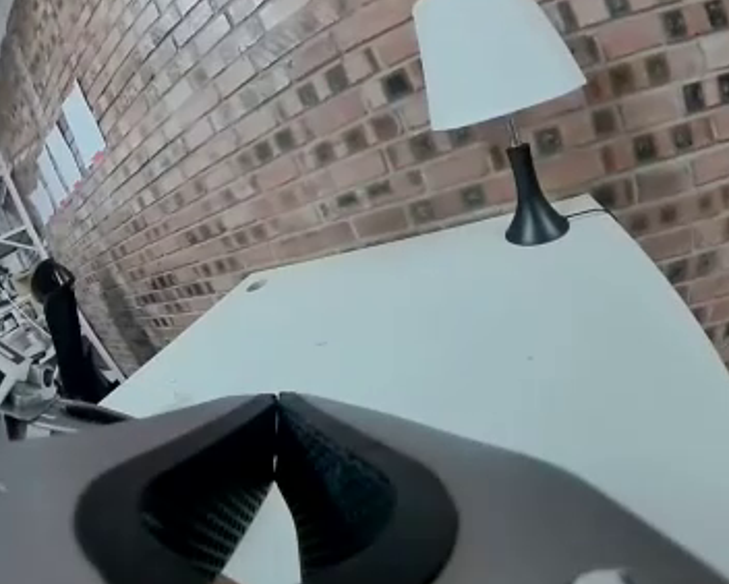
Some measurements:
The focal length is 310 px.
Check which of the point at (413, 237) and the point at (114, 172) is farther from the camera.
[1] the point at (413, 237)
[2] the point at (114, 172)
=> 2
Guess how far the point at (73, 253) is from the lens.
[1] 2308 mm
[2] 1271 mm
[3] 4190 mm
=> 2
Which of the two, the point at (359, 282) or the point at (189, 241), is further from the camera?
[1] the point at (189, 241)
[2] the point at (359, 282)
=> 1
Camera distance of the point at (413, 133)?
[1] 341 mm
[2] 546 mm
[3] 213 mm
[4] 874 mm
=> 2
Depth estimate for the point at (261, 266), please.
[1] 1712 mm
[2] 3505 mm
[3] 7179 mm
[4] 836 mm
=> 4
